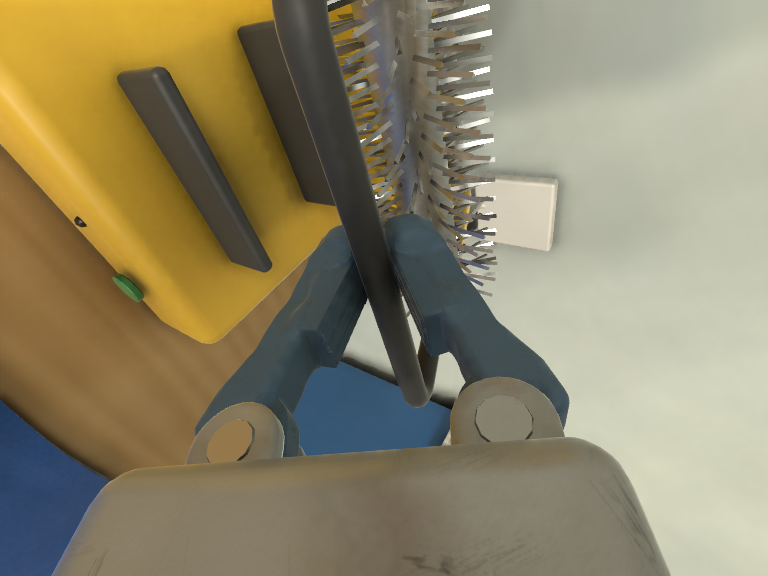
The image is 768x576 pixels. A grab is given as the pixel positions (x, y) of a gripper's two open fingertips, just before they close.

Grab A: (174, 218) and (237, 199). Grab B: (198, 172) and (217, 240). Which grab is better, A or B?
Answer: A

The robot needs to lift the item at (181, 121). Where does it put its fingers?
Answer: [[123, 186], [228, 140]]

